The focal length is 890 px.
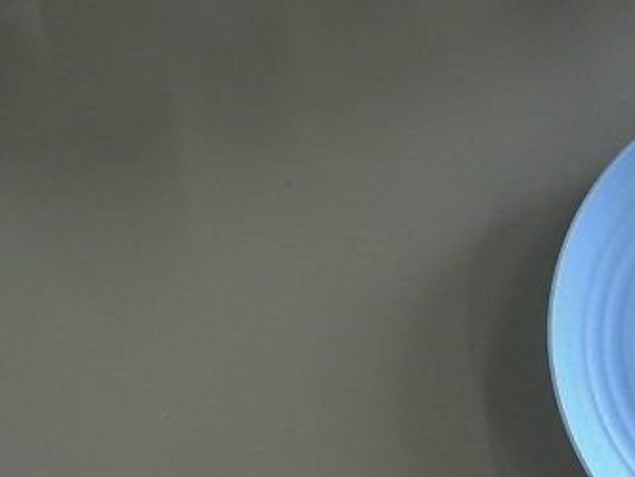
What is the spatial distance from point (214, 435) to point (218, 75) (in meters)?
0.164

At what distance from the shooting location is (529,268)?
0.394 meters

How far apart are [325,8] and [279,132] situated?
0.203 feet

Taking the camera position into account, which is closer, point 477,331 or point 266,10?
point 477,331

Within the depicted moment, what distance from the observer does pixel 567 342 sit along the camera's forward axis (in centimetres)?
37.0

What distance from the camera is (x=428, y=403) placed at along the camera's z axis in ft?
1.255

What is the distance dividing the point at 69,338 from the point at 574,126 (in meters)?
0.245

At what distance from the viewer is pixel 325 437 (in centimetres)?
38.0

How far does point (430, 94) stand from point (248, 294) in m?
0.122

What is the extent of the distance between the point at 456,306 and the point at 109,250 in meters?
0.157

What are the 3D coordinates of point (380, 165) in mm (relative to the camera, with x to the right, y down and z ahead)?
(28, -33, 403)

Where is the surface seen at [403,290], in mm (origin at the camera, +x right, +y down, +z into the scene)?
(38, 23, 392)

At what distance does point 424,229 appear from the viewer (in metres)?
0.398

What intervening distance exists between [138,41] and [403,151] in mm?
133

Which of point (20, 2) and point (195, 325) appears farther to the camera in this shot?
point (20, 2)

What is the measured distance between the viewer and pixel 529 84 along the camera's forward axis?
40.9 cm

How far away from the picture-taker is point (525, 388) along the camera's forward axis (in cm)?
38.3

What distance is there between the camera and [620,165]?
14.79 inches

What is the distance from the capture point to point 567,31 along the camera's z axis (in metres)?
0.413

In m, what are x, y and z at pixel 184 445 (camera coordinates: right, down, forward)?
(-0.058, 0.091, 0.381)
